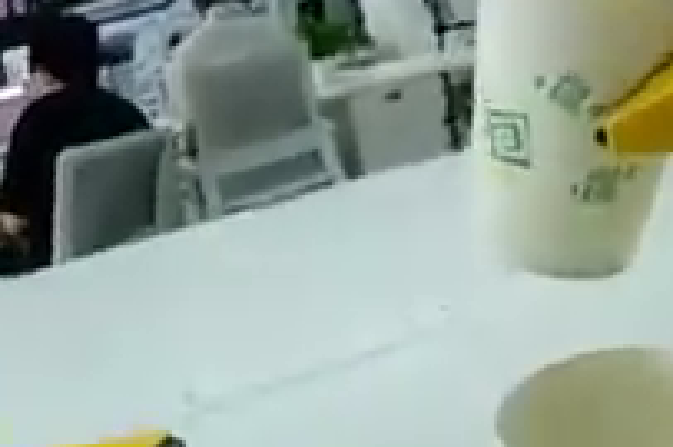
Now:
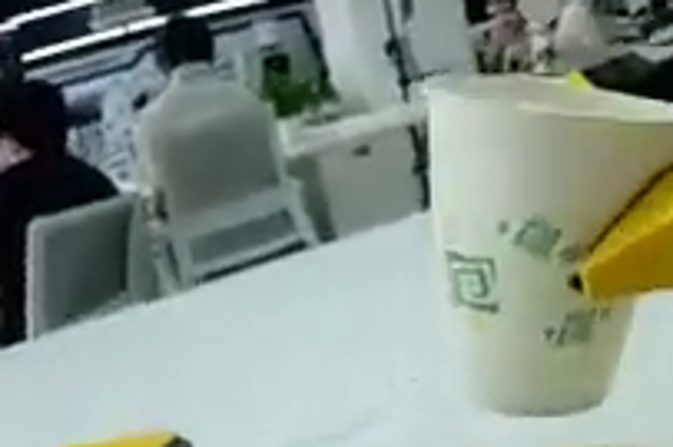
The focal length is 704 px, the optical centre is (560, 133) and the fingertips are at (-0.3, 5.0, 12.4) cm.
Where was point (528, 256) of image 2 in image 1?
[561, 111]
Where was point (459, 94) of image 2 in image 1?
out of view
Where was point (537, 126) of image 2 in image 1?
out of view
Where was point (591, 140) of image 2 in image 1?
[622, 9]
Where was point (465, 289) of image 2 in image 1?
[500, 143]
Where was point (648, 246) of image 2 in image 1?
[671, 106]
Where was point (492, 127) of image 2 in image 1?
out of view
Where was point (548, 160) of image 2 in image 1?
[582, 22]
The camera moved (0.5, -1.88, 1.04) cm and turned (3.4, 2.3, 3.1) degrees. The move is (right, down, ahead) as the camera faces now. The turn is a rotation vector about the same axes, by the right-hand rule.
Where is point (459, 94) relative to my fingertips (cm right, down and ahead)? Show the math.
In image 1: out of view, so can't triangulate
Depth by eye ~ 18.5 cm
Right of the camera = (x - centre x) * depth / focal length = (459 - 560) * 18.5 / 704 = -2.7 cm
Down from the camera = (y - centre y) * depth / focal length = (94 - 133) * 18.5 / 704 = -1.0 cm
Offset = (right, down, depth) - fingertips = (-2.7, -1.0, 18.5) - (-0.3, 5.0, 12.4) = (-2.4, -6.0, 6.1) cm
Between the fingers? no
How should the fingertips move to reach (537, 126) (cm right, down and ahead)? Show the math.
In image 1: out of view, so can't triangulate
Depth by eye ~ 16.1 cm
Right of the camera = (x - centre x) * depth / focal length = (537 - 560) * 16.1 / 704 = -0.5 cm
Down from the camera = (y - centre y) * depth / focal length = (126 - 133) * 16.1 / 704 = -0.2 cm
Offset = (right, down, depth) - fingertips = (-0.5, -0.2, 16.1) - (-0.3, 5.0, 12.4) = (-0.2, -5.2, 3.7) cm
Between the fingers? no
